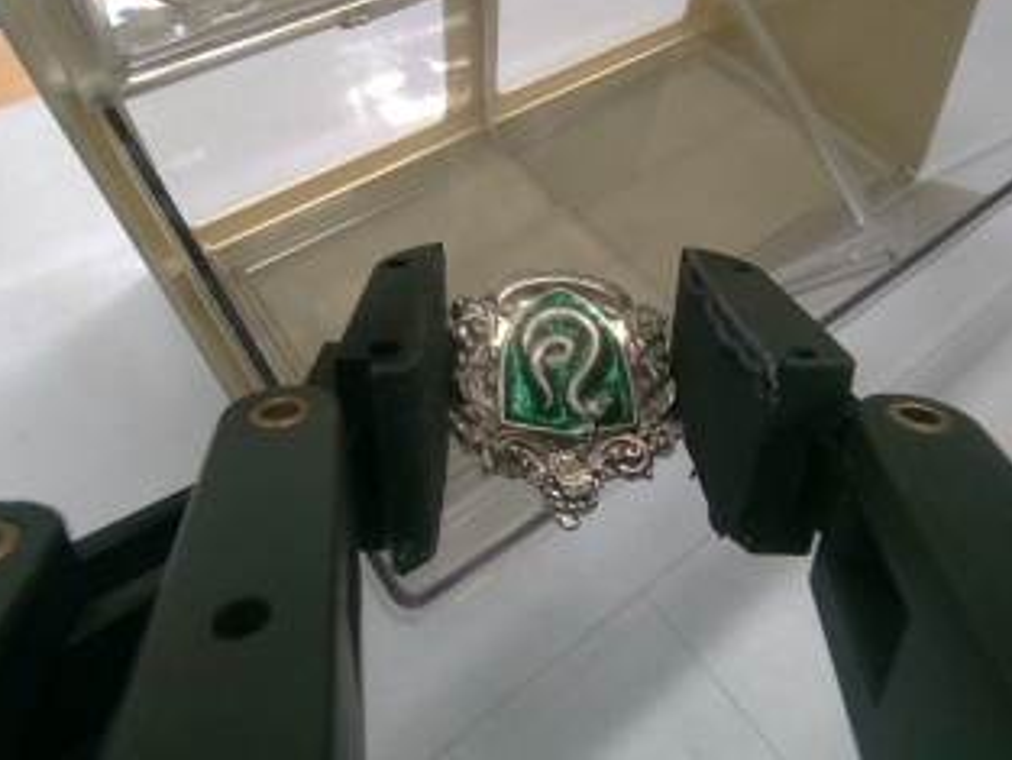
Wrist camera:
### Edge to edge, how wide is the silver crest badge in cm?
approx. 3.0 centimetres

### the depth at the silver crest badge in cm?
approx. 8.5 centimetres

